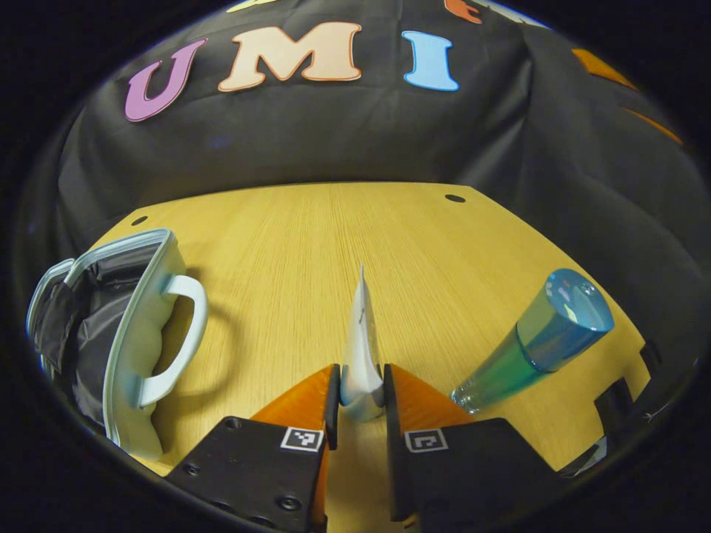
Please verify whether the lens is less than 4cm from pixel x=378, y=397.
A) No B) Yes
A)
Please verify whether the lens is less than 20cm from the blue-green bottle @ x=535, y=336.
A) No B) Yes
B)
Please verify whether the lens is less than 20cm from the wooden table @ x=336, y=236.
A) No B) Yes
A)
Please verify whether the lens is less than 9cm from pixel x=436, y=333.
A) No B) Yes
A)
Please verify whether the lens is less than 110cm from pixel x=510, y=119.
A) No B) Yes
B)
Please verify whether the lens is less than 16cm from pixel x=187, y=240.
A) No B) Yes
A)
